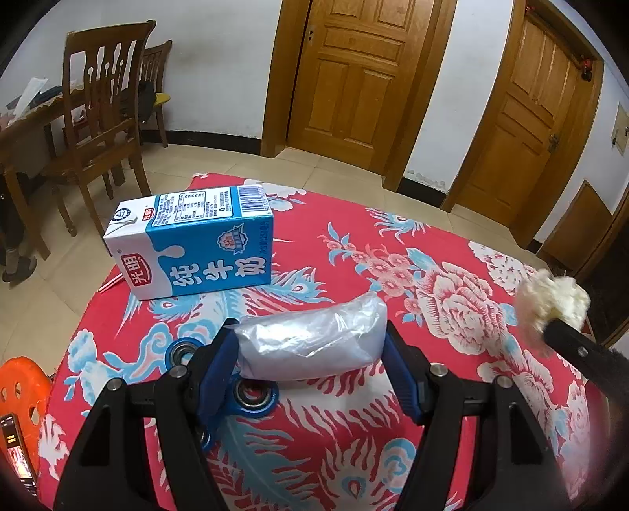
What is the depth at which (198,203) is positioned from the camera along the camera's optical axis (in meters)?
0.134

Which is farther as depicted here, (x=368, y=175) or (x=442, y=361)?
(x=368, y=175)

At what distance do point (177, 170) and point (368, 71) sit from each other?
142.4 centimetres

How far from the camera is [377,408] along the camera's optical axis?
0.126m

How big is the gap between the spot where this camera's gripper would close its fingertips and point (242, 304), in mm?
58

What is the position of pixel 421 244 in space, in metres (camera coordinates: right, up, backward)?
(0.121, 0.017, -0.249)

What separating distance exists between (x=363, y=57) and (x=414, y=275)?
1658 mm

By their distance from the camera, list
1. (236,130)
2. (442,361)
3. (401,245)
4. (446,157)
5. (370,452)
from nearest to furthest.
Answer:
(370,452)
(442,361)
(401,245)
(446,157)
(236,130)

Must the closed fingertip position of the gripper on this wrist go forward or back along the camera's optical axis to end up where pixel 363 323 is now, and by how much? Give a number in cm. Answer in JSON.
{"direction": "back", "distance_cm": 3.0}

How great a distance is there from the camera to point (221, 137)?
5.050 feet

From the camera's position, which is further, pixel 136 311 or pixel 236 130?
pixel 236 130

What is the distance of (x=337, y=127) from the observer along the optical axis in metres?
1.557

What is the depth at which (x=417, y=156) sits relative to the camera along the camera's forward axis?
1.340m

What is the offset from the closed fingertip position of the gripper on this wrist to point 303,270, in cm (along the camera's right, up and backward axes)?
(-0.7, 2.7, -6.5)

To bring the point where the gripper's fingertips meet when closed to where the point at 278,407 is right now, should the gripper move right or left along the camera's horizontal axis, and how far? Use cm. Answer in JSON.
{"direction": "left", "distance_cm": 1.9}

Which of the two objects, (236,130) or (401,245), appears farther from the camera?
(236,130)

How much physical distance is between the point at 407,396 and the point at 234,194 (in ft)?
0.469

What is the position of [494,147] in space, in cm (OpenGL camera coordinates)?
(135.2, 83.5, -126.5)

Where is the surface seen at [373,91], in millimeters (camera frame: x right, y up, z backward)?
(413, 1127, -1295)

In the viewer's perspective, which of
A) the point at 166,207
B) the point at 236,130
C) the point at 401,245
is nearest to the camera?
the point at 166,207

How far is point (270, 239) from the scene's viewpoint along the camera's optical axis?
14.7cm

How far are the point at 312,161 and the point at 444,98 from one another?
3.334 feet

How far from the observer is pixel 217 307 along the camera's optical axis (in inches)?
6.22

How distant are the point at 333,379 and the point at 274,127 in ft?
5.534

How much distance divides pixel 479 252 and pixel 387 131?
1.503 m

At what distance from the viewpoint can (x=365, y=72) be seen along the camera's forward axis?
1.222 meters

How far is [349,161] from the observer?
1695 mm
